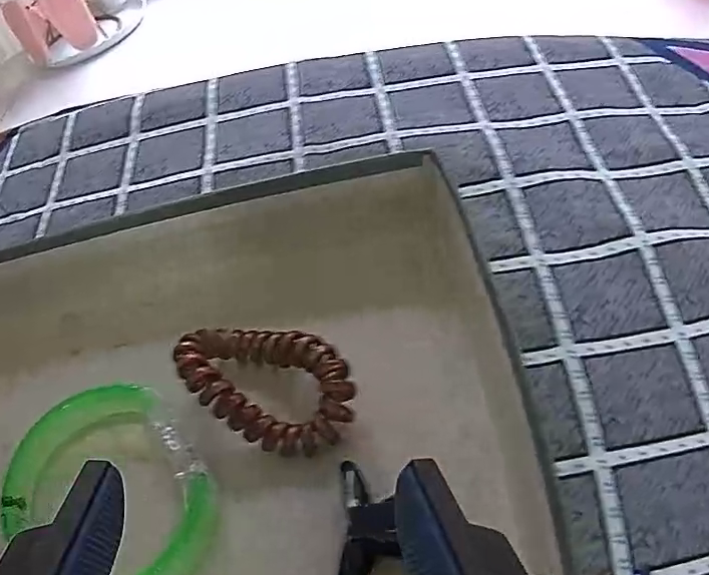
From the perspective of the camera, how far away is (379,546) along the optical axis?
0.154 metres

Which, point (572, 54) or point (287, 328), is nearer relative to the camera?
point (287, 328)

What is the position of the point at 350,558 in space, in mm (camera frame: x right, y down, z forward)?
(1, 71, 152)

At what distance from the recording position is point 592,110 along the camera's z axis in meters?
0.265

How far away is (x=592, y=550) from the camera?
157mm

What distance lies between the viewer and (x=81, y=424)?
0.637 ft

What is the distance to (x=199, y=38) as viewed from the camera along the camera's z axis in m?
1.477

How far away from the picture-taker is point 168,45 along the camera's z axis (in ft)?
4.858

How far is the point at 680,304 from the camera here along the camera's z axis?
7.86 inches

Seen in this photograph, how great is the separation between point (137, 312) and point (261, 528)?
9.9cm

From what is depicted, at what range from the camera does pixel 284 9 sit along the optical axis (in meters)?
1.500

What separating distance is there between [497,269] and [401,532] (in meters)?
0.129

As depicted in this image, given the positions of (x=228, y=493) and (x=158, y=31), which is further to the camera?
(x=158, y=31)

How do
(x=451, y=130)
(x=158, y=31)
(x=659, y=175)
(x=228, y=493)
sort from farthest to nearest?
(x=158, y=31), (x=451, y=130), (x=659, y=175), (x=228, y=493)

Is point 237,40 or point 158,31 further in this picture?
point 158,31

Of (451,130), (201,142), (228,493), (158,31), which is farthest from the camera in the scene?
(158,31)

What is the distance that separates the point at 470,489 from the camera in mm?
171

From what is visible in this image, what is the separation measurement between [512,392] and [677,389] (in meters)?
0.067

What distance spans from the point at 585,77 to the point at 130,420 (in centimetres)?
25.8

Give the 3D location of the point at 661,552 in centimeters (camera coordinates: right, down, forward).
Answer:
(9.2, 7.4, 15.2)

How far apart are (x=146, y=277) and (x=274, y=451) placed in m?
0.085

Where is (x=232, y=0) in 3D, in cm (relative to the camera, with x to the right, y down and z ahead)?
(-31.9, -81.6, 158.4)

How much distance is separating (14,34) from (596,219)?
5.681ft
